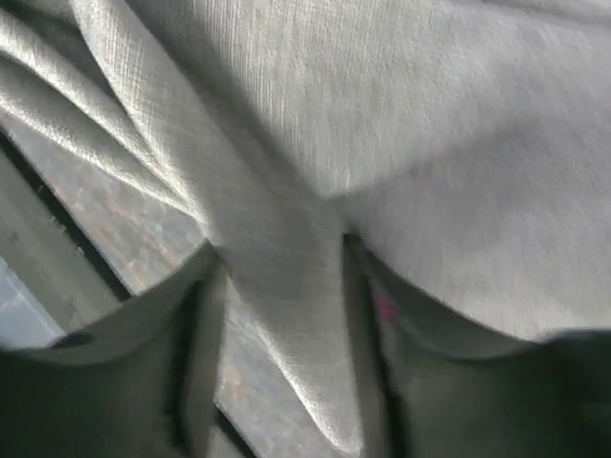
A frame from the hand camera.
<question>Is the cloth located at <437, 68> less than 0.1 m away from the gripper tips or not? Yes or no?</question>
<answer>Yes.</answer>
